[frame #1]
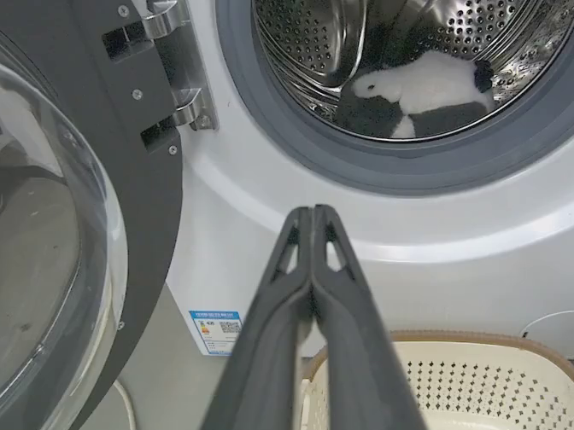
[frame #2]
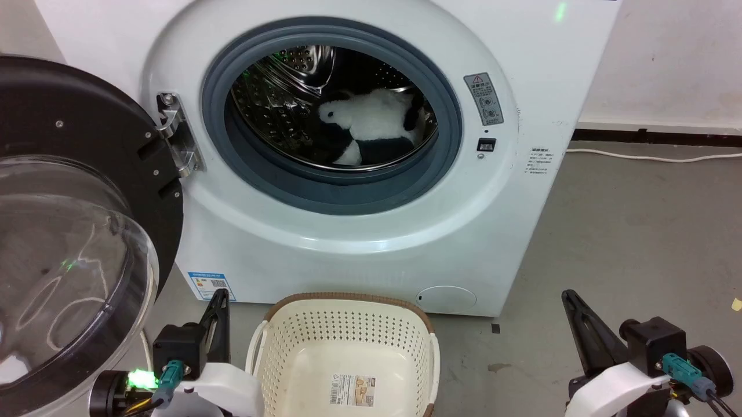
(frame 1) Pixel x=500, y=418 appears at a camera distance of 0.518 m.
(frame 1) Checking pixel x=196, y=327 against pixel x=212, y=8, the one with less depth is pixel x=212, y=8.
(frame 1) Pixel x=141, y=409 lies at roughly 0.631 m from the camera.
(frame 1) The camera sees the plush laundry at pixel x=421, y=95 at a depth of 0.539 m.
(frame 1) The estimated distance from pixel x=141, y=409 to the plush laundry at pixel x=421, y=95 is 0.595 m.
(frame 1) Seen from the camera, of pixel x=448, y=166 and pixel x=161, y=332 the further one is pixel x=161, y=332.
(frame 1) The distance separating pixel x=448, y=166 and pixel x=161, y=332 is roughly 0.540 m.
